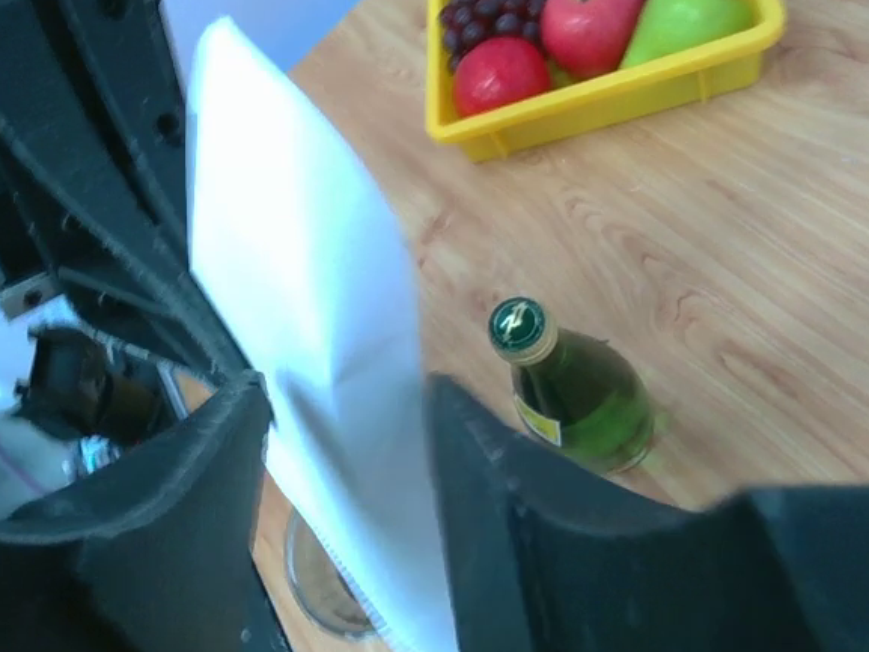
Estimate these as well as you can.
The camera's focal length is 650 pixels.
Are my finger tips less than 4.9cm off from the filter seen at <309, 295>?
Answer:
yes
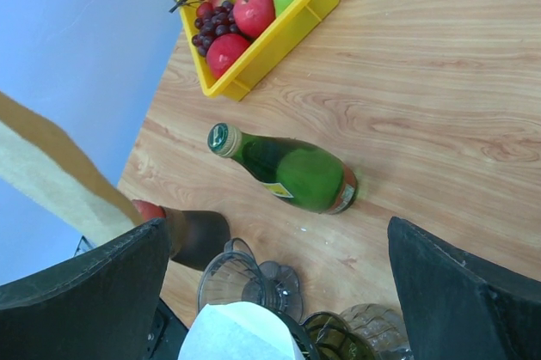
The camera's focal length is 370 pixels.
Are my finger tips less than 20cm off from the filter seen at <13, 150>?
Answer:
yes
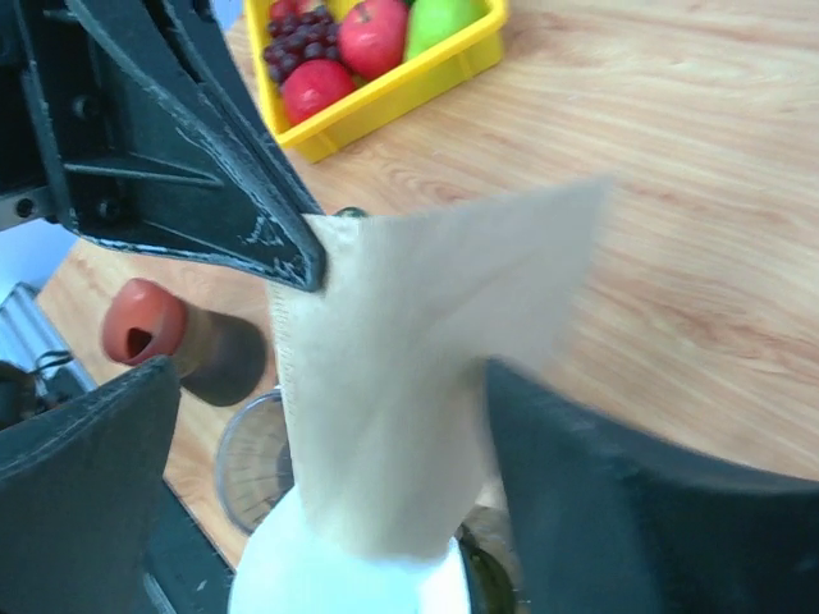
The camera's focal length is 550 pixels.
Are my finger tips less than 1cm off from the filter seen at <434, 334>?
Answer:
no
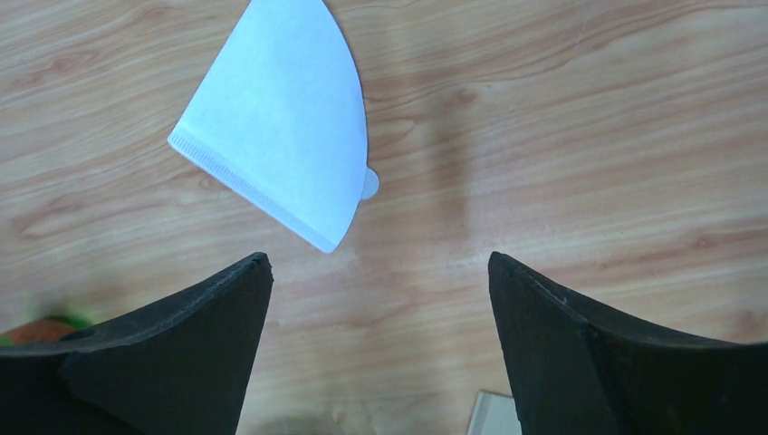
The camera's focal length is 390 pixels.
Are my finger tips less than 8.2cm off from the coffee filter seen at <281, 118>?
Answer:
no
